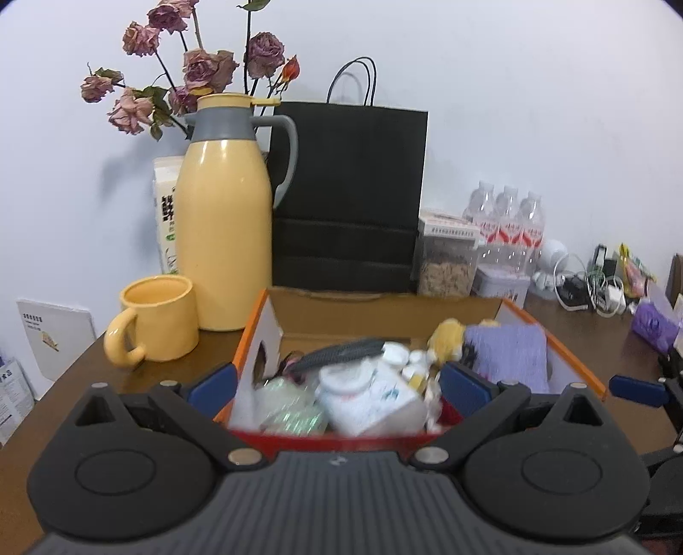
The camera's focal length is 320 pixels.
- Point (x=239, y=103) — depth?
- Around 342 millimetres.
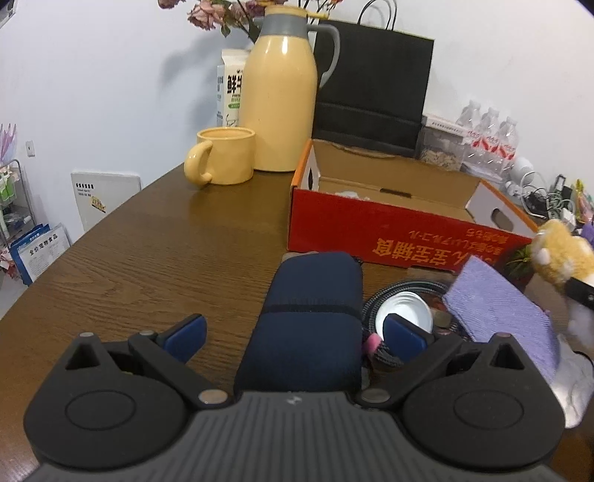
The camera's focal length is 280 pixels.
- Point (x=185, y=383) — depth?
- Around 63 millimetres.
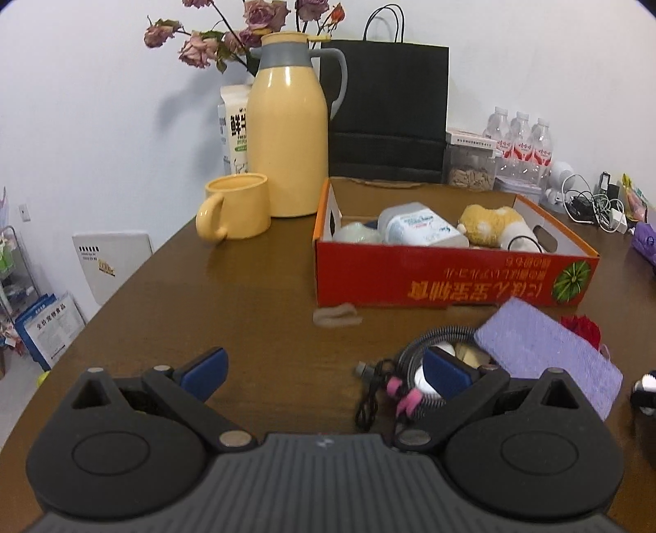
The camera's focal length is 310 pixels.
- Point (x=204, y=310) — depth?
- Around 293 millimetres.
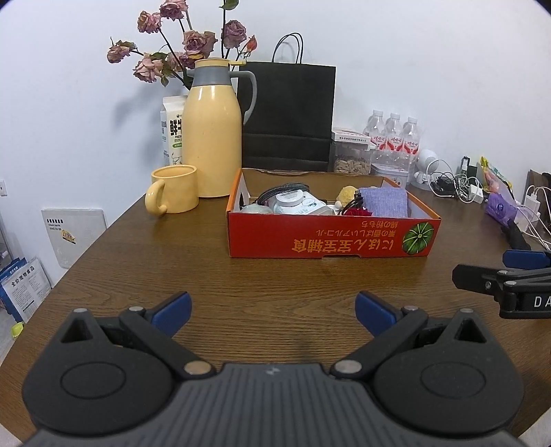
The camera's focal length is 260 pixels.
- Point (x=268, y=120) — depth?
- Around 634 millimetres.
